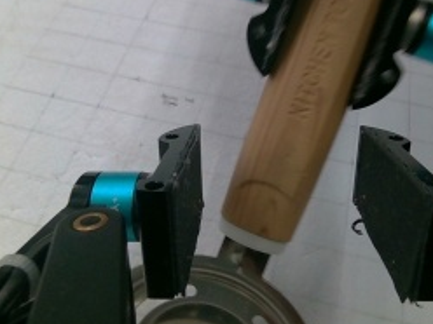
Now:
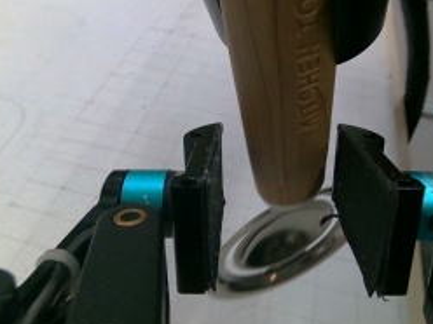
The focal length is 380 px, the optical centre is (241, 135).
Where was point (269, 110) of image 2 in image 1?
moved
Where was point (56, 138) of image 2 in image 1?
[40, 30]
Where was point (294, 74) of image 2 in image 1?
moved
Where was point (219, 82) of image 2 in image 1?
out of view
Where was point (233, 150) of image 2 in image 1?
hidden
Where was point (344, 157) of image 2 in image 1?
on the gripper
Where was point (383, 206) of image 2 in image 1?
on the gripper
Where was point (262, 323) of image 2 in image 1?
[333, 272]
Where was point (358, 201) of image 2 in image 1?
on the gripper
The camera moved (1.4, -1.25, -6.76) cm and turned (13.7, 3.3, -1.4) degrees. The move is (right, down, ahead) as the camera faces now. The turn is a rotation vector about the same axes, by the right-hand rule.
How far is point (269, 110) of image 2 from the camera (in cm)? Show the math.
Same point in image 1: it moved, so can't triangulate
Depth by eye ≈ 8.2 cm
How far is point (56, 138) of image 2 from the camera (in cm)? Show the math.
Same point in image 1: (40, 30)
Lens distortion: small
Corrected for the turn = (40, 30) rotated by (-13.7, -3.3, 1.4) degrees = (21, 117)
Shift in x = 21 - 56 = -35 px
Pixels from centre = 21 - 241 = -220 px
Depth = (focal length · move right - pixels from centre · move ahead) / shift = (380 · 1.4 - (-220) · (-6.76)) / (-35) = (532 - 1487.2) / (-35) = -955.2 / (-35) = 27.3 cm
